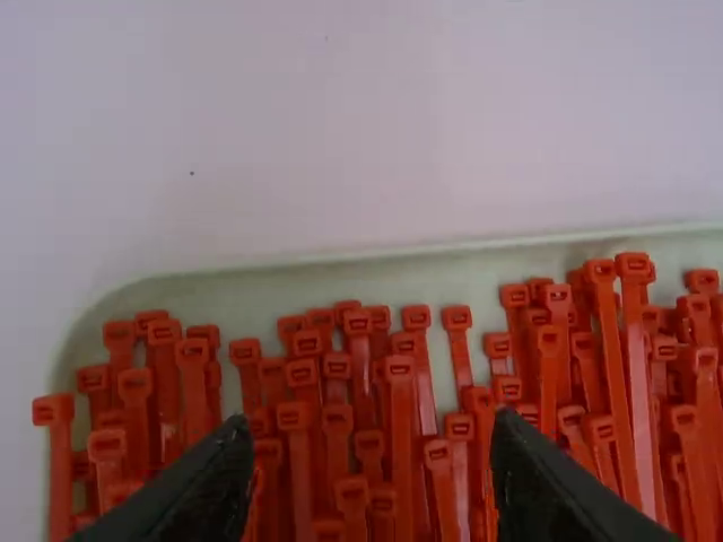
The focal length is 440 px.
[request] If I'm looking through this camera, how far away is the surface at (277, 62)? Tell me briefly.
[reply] Somewhere near 17.6 centimeters.
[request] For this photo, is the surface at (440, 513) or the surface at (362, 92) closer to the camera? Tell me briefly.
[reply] The surface at (440, 513) is nearer.
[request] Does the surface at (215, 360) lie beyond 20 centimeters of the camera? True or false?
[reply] false
